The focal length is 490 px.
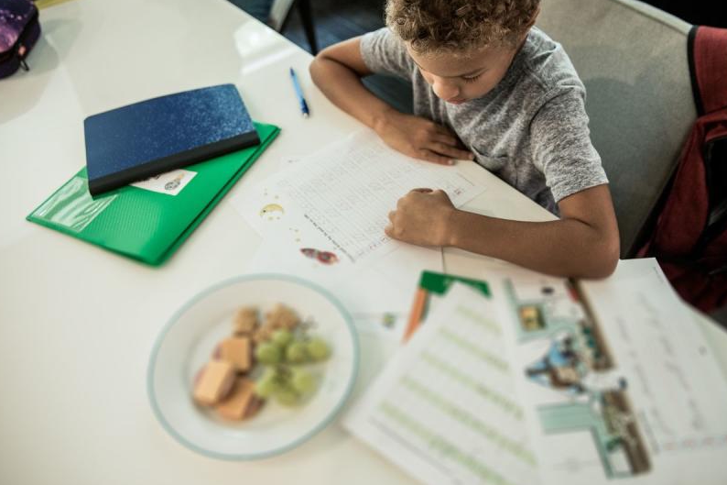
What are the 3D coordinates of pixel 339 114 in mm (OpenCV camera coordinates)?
(-45, -241, 913)

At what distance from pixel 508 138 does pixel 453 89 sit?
15 cm

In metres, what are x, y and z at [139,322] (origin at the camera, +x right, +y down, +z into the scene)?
(-0.29, 0.10, 0.65)

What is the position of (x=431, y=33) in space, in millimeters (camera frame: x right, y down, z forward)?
(92, -283, 654)

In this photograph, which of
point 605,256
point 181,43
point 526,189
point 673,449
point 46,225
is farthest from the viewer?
point 181,43

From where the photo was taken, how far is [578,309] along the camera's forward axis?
23.4 inches

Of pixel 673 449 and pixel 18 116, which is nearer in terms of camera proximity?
pixel 673 449

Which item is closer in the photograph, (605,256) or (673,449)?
(673,449)

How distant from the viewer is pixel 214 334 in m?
0.61

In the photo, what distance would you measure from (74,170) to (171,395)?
499mm

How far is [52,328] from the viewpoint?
656 mm

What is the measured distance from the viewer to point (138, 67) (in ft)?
3.39

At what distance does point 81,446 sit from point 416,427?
375mm

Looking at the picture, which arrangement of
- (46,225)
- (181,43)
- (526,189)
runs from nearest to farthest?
(46,225) < (526,189) < (181,43)

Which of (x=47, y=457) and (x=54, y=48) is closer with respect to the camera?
(x=47, y=457)

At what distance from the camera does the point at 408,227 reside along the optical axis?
68cm

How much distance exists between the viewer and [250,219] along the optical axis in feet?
2.43

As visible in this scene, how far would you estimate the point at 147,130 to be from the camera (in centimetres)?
86

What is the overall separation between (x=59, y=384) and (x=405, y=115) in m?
0.66

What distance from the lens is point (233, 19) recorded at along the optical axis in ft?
3.72

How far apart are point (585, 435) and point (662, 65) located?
635 millimetres

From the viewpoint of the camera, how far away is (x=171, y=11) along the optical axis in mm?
1174

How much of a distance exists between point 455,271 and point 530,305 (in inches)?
4.2
